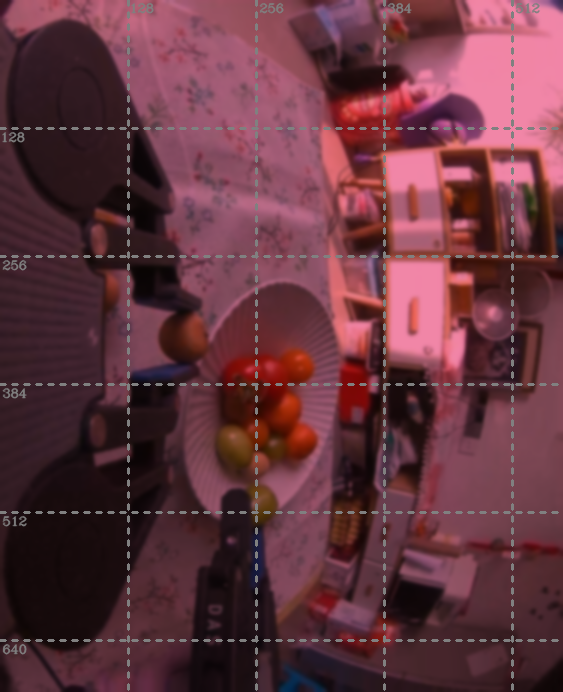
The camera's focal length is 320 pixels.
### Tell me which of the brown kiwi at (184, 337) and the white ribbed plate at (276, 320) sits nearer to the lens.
the brown kiwi

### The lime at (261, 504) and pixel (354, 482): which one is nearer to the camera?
the lime at (261, 504)

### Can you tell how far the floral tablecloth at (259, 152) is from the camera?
around 26.6 centimeters

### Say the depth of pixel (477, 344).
around 107.8 centimeters

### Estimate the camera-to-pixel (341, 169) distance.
around 109.8 centimeters

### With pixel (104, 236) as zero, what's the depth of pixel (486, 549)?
around 100.3 centimeters

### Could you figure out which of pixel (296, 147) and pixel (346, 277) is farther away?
pixel (346, 277)

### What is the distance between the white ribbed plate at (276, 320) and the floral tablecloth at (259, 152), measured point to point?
around 16.0 centimeters

